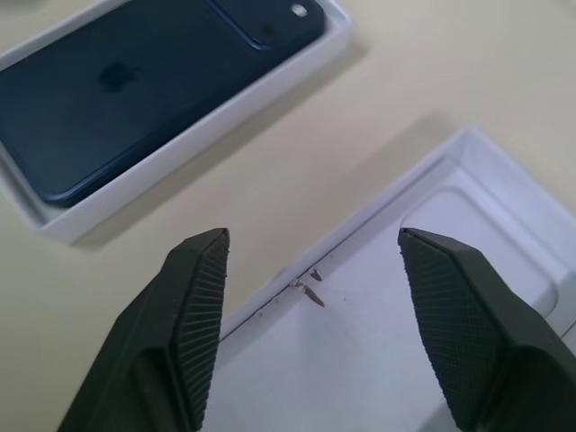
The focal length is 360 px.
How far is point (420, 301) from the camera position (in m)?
0.09

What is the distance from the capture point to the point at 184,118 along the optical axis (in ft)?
0.55

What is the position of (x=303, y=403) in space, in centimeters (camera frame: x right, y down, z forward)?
(0.8, 7.3, 13.6)

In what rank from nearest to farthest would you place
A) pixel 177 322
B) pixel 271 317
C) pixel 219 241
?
pixel 177 322 < pixel 219 241 < pixel 271 317

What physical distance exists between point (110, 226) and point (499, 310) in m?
0.15

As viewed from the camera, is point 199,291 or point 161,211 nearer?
point 199,291

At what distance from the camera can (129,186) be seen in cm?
16.1

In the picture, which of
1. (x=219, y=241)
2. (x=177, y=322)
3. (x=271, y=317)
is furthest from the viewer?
(x=271, y=317)

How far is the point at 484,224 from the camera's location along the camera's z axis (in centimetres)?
15.5

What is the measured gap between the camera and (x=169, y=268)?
0.07 m

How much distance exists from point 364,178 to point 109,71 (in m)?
0.14

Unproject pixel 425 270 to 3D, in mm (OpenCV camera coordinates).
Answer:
(35, 13, 86)

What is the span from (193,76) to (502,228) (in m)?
0.16

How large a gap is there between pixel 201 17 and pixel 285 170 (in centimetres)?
9.3

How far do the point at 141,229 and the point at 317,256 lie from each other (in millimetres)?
80

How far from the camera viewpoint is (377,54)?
0.19m

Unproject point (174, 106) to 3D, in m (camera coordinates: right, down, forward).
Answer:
(-0.052, -0.052, 0.168)

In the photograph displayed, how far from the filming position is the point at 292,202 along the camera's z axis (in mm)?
165

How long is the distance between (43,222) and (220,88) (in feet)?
0.34

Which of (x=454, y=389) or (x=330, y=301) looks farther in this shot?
(x=330, y=301)

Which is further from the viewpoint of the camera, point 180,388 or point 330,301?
point 330,301

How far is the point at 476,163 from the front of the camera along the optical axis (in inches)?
6.49

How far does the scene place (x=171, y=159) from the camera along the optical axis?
166 mm
